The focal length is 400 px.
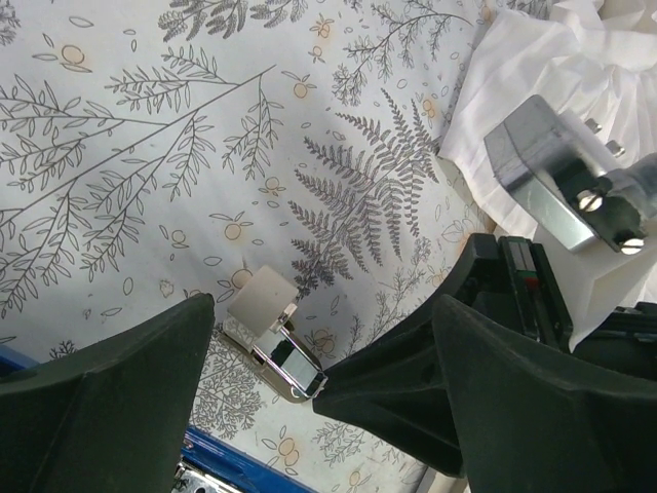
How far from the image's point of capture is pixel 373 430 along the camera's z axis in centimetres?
20.3

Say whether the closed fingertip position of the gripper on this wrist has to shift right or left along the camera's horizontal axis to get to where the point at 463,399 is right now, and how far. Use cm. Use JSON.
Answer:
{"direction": "right", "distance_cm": 4.2}

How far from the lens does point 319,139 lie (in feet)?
0.748

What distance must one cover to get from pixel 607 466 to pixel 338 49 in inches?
9.30

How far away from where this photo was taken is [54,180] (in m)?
0.154

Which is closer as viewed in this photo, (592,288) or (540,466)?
(540,466)

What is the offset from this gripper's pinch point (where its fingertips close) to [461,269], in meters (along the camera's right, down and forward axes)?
(0.061, -0.011, 0.026)

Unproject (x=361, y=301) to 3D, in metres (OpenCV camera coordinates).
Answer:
(0.019, 0.030, 0.247)

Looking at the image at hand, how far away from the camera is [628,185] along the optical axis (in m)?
0.098

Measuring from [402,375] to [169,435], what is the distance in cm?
10.0

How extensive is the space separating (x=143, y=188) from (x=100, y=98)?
0.130 ft

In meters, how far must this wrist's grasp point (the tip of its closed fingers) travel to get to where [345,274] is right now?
0.092

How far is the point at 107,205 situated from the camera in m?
0.165

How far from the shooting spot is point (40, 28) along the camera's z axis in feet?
0.498

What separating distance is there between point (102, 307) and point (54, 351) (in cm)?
2.3

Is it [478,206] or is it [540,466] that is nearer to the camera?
[540,466]

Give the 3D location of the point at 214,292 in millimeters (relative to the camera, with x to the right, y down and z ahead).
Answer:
(-56, 19, 192)

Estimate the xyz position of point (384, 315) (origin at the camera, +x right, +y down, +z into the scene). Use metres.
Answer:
(0.035, 0.041, 0.259)

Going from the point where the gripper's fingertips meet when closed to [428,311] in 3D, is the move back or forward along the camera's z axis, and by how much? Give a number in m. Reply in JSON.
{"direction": "forward", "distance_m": 0.039}

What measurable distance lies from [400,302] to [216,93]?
0.552 ft

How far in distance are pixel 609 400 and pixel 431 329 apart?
12.7 cm

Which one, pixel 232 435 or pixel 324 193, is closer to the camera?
pixel 232 435

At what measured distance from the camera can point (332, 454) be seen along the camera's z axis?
235mm

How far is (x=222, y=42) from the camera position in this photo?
0.636 feet

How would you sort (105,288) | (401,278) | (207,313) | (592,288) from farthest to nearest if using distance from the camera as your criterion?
1. (401,278)
2. (105,288)
3. (207,313)
4. (592,288)

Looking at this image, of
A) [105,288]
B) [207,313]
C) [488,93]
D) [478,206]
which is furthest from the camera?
[478,206]

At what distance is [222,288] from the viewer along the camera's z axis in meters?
0.195
